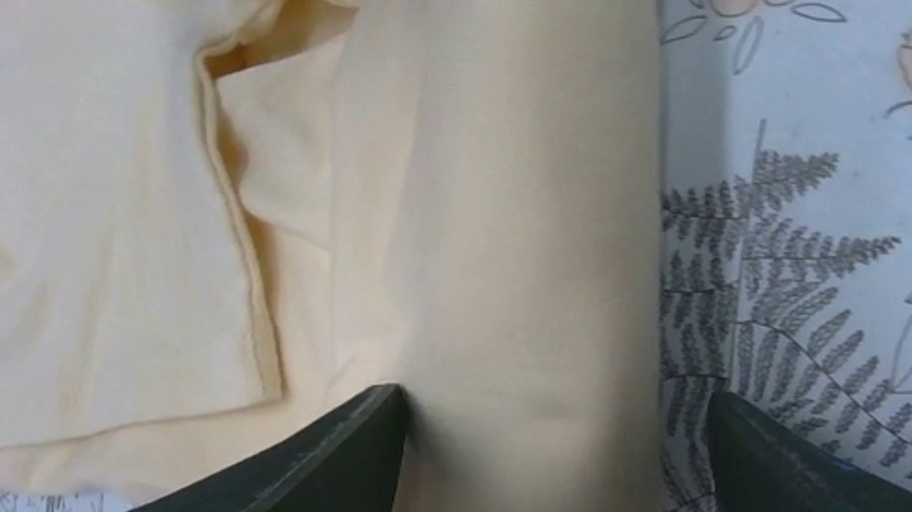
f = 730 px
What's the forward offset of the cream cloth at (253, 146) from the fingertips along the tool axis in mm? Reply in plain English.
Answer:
Approx. 88 mm.
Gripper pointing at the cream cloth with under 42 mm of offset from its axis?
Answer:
No.
